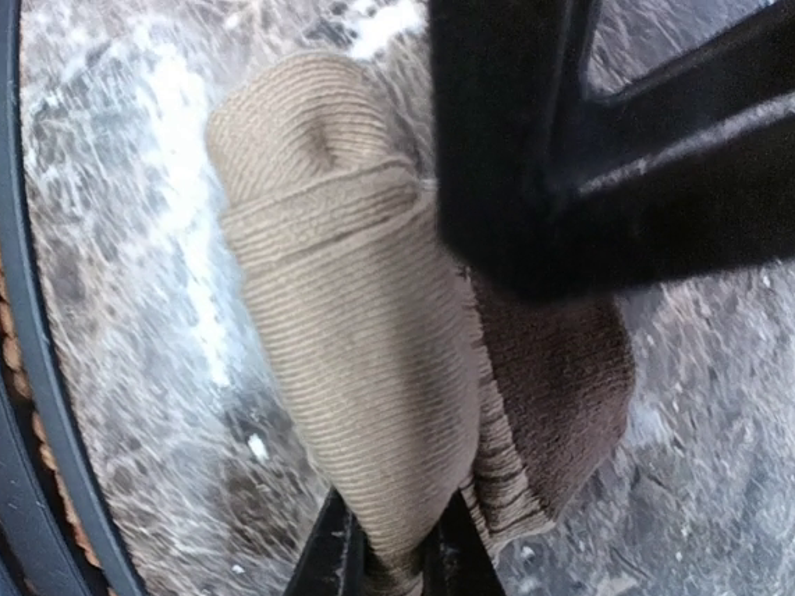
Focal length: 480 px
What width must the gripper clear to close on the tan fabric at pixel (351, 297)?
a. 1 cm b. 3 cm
b
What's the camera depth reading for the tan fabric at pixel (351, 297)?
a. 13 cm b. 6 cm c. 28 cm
b
